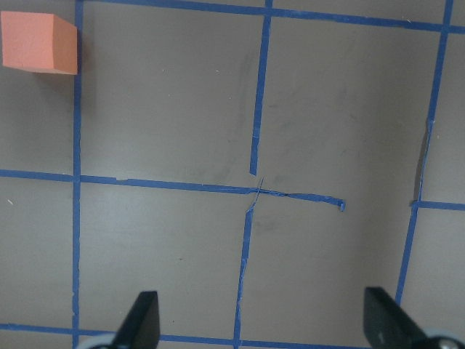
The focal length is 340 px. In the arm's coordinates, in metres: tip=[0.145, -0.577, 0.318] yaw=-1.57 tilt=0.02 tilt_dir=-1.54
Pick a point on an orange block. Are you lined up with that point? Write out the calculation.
Orange block: pixel (39, 41)
Going straight down, the gripper lands at: (239, 193)
Gap right in the image ≈ -0.224 m
Gap up in the image ≈ 0.192 m
Image right, in the arm's axes = (cos(yaw), sin(yaw)) = (cos(-1.57), sin(-1.57)) = (0.001, -1.000)
Image up, in the arm's axes = (-sin(yaw), cos(yaw)) = (1.000, 0.001)
Move = gap right × image right + gap up × image up = -0.224 × (0.001, -1.000) + 0.192 × (1.000, 0.001) = (0.192, 0.224) m
Goal = tip + move = (0.145, -0.577) + (0.192, 0.224) = (0.337, -0.353) m
Distance to move = √(0.192² + 0.224²) = 0.295 m
Lined up (within 0.02 m)? 0.295 ≥ 0.02, so no
